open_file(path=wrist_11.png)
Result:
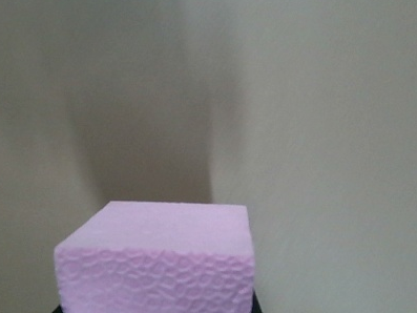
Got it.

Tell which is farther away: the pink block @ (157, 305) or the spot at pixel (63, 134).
The spot at pixel (63, 134).
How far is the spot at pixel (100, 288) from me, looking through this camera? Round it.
Approximately 12 cm.
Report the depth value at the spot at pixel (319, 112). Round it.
Approximately 23 cm.
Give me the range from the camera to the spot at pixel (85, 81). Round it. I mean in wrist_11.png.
Approximately 22 cm.
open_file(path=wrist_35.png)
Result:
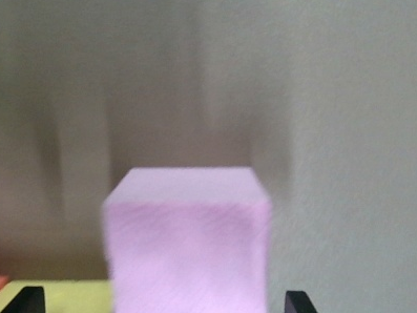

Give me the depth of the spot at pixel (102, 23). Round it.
Approximately 19 cm.
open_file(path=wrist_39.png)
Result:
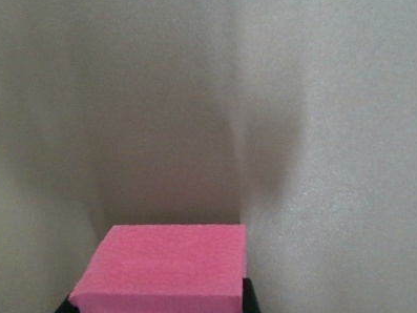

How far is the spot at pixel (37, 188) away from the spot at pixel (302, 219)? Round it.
Approximately 13 cm.
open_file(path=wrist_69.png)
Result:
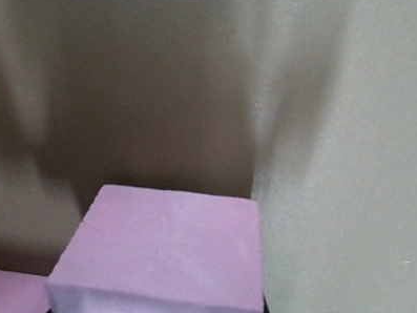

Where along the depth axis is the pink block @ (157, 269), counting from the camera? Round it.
Approximately 12 cm.
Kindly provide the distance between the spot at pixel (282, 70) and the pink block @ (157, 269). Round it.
Approximately 8 cm.
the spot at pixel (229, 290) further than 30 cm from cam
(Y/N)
N.
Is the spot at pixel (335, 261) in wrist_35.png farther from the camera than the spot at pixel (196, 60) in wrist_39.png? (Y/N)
Y.
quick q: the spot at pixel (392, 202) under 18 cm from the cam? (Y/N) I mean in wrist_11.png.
N.
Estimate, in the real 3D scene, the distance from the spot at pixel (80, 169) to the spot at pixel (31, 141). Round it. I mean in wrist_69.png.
Approximately 2 cm.
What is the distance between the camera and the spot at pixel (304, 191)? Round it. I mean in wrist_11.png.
Approximately 23 cm.
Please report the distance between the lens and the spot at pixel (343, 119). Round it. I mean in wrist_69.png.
Approximately 16 cm.
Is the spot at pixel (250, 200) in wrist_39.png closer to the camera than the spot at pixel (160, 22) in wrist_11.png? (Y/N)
Y.
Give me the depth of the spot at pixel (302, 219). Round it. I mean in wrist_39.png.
Approximately 19 cm.
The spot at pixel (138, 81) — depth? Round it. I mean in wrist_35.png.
Approximately 19 cm.
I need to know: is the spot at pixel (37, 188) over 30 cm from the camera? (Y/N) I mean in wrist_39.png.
N.
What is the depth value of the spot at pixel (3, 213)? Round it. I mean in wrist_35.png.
Approximately 21 cm.
